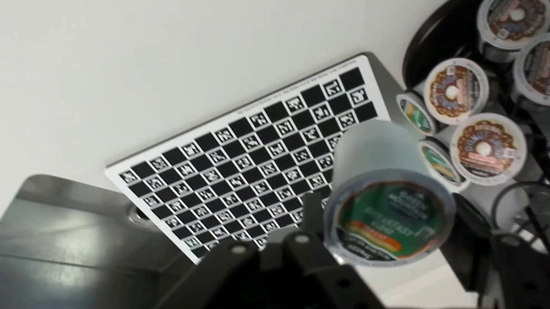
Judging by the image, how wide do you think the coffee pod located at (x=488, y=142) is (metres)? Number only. 0.049
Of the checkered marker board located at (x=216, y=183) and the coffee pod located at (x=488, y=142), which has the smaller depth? coffee pod
